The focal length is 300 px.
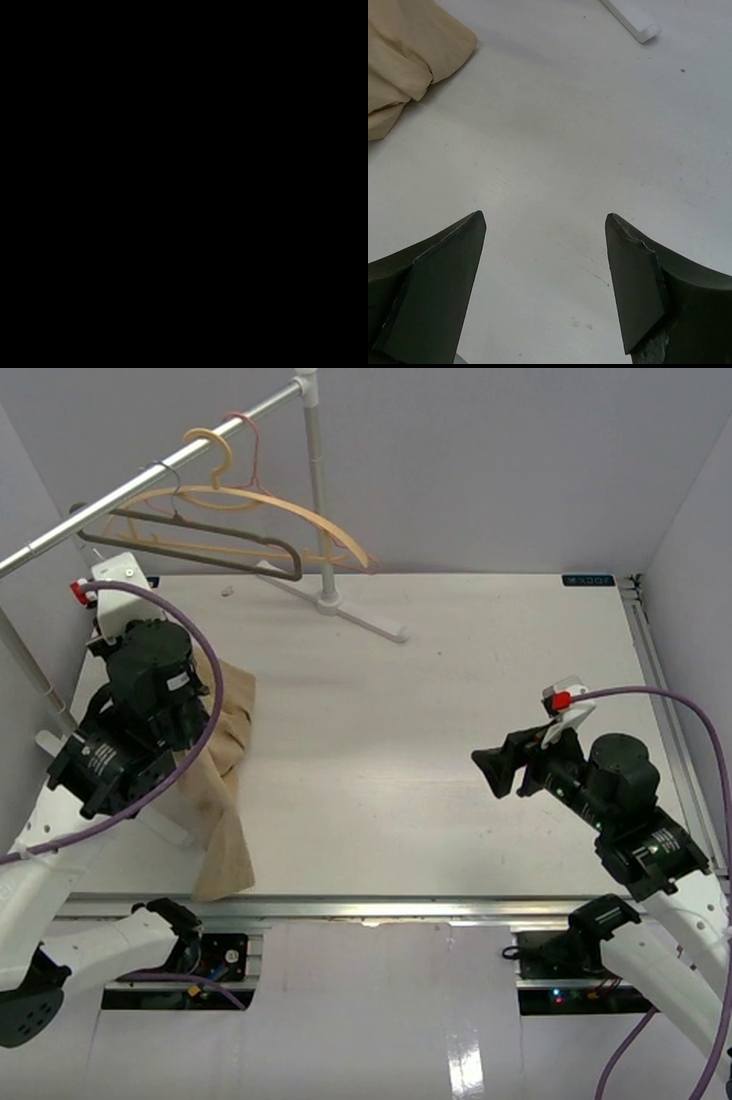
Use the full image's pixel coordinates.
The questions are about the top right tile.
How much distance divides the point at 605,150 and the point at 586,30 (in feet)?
0.806

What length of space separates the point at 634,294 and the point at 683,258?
0.069ft

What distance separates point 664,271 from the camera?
3.07 inches

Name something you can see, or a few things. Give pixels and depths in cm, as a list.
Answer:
- t-shirt (376,68): 46.1 cm

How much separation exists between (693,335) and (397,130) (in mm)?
537

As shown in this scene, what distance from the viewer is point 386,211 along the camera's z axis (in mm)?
434

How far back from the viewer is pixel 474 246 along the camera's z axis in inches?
5.35

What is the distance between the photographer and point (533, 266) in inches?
14.07

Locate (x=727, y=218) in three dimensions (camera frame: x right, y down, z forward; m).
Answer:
(0.206, 0.042, 0.336)

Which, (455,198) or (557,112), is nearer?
(455,198)

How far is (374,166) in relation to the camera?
0.476 m

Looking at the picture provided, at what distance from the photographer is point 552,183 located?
15.77 inches

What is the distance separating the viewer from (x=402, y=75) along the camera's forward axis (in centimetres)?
48.1

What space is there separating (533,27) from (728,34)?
1.067ft

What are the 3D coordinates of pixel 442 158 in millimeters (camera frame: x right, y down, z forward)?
(-164, -35, 455)

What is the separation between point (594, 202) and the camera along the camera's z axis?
0.377 meters

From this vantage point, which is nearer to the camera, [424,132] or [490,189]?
[490,189]

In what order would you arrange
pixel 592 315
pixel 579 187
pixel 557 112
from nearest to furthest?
1. pixel 592 315
2. pixel 579 187
3. pixel 557 112
